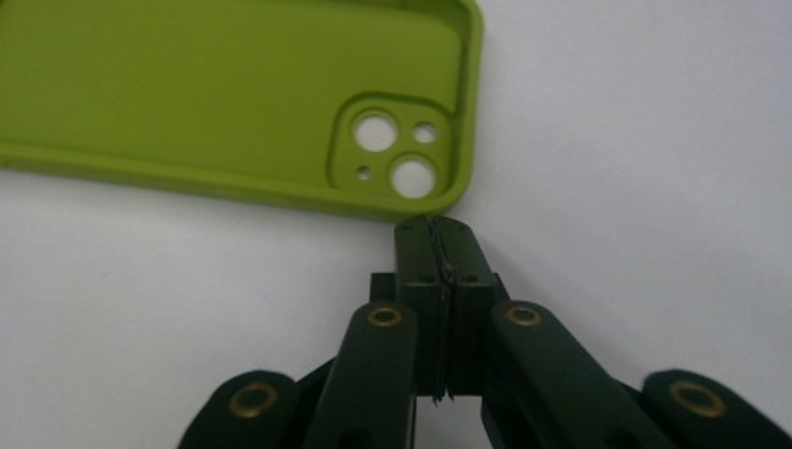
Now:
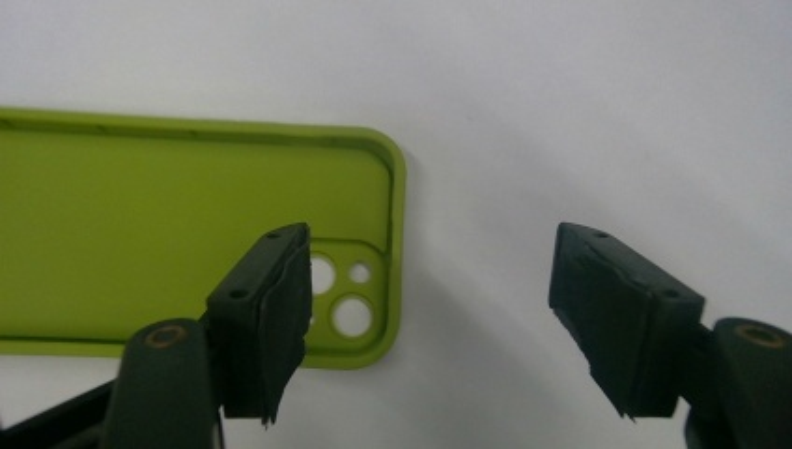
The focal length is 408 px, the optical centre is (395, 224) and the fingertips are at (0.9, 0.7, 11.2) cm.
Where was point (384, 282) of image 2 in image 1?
[451, 144]
